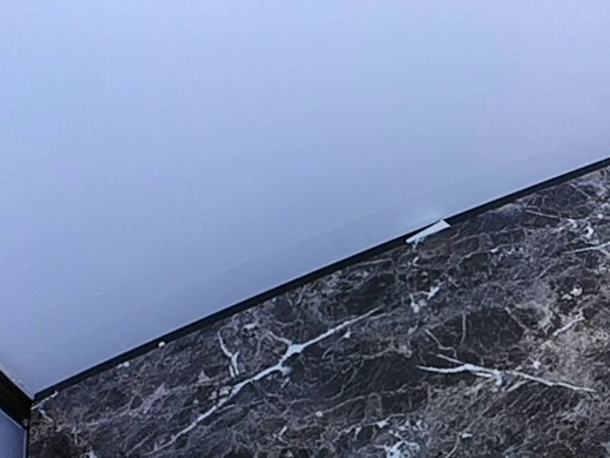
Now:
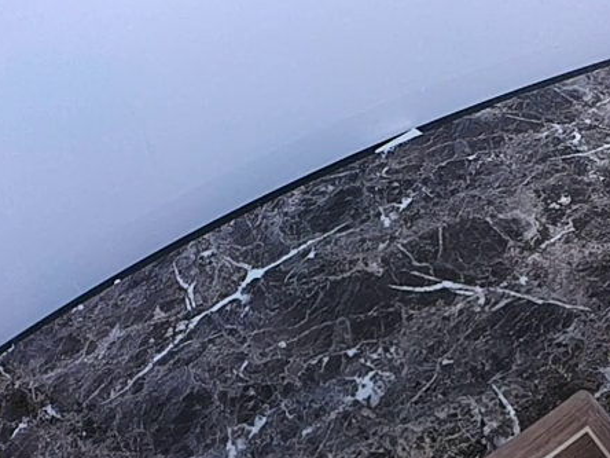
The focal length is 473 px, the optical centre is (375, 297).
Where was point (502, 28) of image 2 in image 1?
[524, 128]
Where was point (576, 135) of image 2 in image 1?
[589, 229]
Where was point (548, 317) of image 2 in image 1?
[557, 397]
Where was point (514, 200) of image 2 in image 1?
[531, 291]
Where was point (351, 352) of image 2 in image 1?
[381, 424]
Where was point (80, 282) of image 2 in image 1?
[126, 341]
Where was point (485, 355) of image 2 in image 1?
[500, 430]
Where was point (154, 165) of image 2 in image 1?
[206, 242]
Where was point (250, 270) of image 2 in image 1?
[291, 345]
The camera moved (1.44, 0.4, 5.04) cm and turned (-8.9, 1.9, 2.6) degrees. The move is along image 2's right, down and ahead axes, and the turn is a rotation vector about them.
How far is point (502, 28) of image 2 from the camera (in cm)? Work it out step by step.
In image 1: (524, 128)
Lens distortion: too large to triangulate
Estimated depth ≈ 48.7 cm
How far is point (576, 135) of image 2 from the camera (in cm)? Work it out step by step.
In image 1: (589, 229)
Lens distortion: too large to triangulate
Estimated depth ≈ 48.3 cm
